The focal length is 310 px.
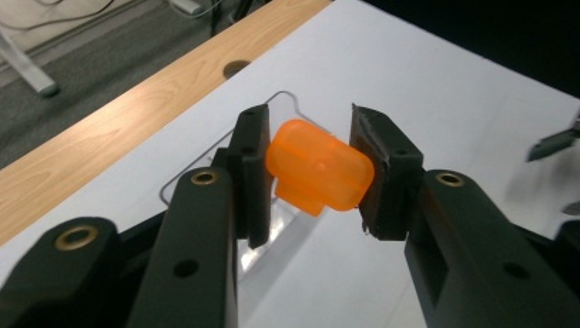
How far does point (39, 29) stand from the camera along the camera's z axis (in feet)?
4.738

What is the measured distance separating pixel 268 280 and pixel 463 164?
0.831 feet

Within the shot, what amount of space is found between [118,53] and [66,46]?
0.244m

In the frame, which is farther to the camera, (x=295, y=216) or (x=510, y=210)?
(x=510, y=210)

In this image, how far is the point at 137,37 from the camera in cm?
147.2

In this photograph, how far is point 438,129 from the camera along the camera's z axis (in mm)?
379

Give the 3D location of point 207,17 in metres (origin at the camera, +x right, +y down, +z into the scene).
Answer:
(-0.434, -0.768, 1.609)

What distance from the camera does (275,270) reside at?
0.901 feet

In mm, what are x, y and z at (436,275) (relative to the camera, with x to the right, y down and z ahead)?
(34, 26, 71)

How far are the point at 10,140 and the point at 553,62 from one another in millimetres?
1724

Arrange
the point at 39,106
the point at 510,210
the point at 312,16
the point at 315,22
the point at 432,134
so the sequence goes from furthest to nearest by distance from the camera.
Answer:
1. the point at 39,106
2. the point at 312,16
3. the point at 315,22
4. the point at 432,134
5. the point at 510,210

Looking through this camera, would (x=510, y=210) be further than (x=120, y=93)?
No

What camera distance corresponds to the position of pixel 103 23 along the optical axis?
1.509 m

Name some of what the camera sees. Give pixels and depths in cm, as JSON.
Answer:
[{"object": "orange marker", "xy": [318, 176], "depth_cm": 8.7}]

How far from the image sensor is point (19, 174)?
1.079ft

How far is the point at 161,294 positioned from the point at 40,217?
346mm

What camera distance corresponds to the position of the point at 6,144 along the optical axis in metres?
1.091

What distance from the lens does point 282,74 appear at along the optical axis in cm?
41.3
